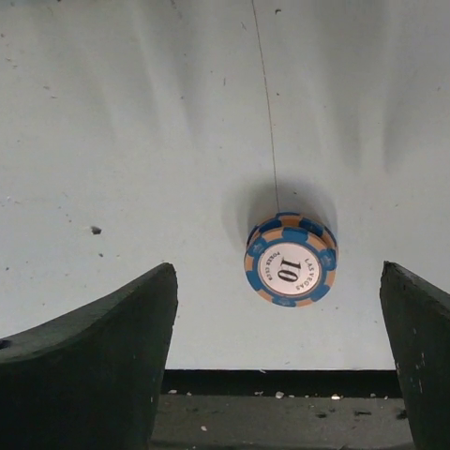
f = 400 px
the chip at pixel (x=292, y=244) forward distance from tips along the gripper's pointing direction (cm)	2.1
